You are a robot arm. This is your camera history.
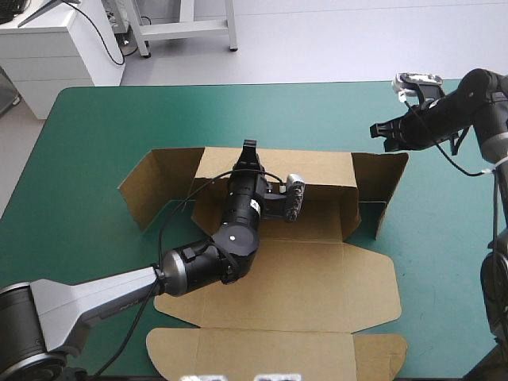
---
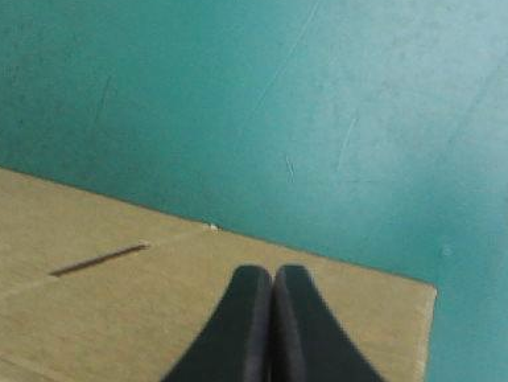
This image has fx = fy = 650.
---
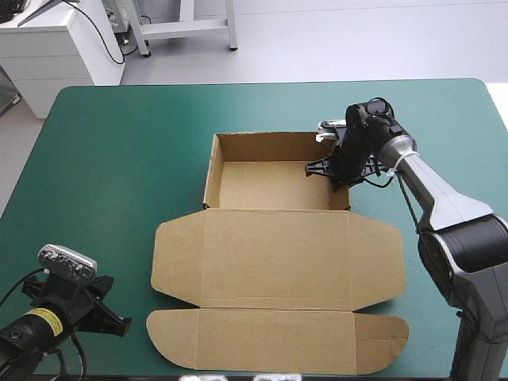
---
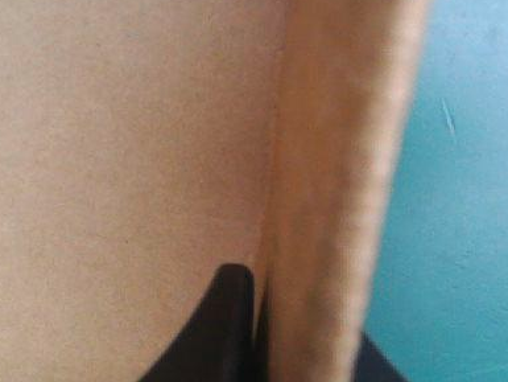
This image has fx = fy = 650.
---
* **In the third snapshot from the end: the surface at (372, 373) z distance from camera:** 8.5 cm
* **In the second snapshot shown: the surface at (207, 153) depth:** 30.2 cm
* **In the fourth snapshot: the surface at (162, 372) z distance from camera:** 8.5 cm
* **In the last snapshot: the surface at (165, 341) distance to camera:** 18.3 cm
